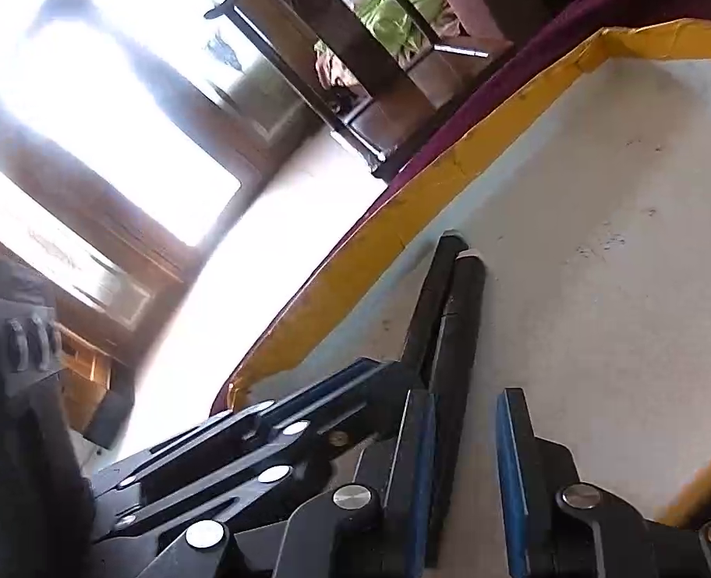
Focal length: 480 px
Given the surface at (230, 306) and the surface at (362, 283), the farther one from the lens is the surface at (230, 306).
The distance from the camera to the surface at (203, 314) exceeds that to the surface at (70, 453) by 2.47 m.
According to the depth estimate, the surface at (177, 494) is 0.12 m from the camera.
